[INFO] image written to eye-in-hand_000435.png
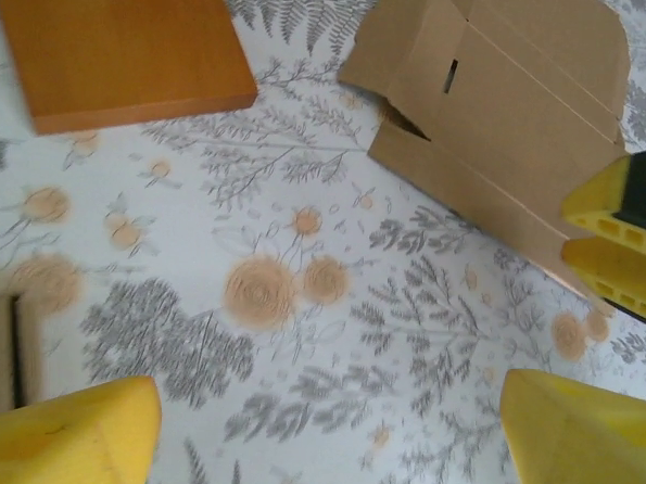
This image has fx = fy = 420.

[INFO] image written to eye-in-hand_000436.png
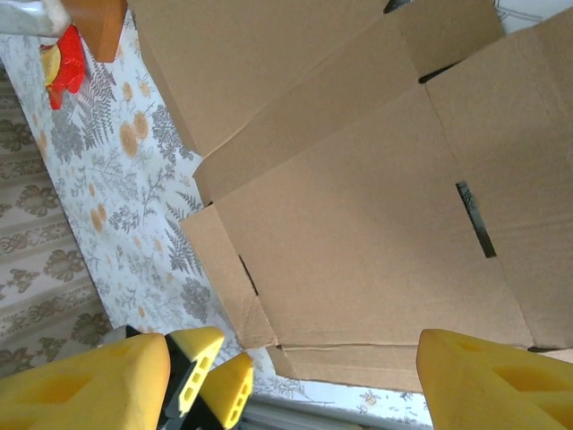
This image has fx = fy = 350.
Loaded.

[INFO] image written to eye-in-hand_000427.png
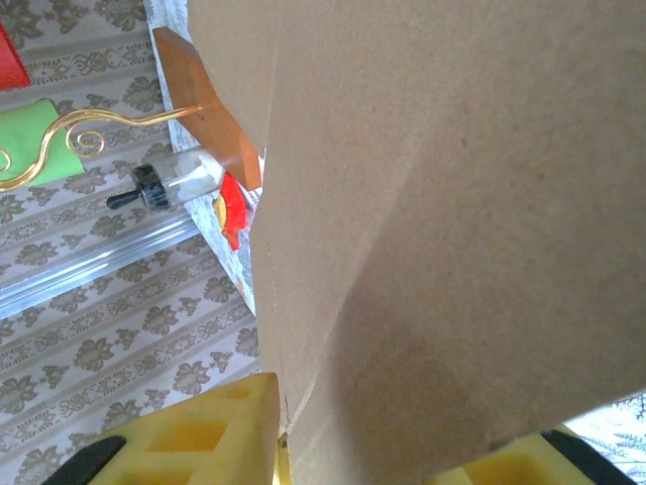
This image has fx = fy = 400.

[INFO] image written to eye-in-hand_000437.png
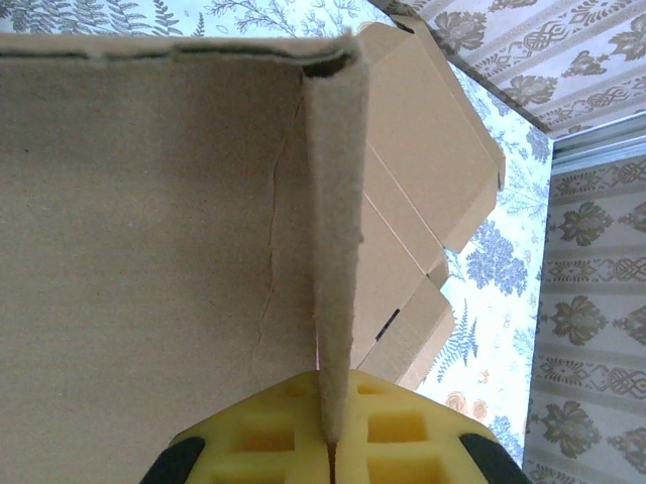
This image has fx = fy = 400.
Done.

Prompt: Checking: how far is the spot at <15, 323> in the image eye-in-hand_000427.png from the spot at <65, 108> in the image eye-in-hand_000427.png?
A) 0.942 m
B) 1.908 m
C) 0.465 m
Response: C

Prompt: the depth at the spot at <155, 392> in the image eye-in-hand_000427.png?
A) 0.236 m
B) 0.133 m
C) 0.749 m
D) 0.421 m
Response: C

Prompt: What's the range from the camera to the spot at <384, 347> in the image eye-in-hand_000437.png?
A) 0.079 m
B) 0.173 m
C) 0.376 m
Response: C

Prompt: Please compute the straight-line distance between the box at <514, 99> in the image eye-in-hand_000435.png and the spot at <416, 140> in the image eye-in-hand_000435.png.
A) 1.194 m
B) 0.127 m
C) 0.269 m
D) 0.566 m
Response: B

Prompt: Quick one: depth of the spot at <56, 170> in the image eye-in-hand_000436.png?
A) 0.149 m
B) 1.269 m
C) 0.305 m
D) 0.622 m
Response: D

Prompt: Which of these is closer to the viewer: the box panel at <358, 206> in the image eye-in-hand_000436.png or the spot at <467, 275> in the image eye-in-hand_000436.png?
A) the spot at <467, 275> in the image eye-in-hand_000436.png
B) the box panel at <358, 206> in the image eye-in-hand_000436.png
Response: A

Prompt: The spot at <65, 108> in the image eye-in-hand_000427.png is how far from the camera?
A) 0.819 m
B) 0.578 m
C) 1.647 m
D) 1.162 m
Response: B

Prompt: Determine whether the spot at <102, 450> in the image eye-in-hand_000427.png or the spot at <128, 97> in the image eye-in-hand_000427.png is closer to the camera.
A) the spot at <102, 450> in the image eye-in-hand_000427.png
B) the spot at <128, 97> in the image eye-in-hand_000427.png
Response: A

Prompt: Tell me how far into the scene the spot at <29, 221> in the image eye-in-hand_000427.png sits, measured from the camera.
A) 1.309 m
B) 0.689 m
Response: B

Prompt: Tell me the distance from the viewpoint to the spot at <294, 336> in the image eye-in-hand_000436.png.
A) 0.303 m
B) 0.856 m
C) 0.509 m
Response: A

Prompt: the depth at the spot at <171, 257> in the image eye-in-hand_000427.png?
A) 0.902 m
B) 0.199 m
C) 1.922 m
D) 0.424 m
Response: A

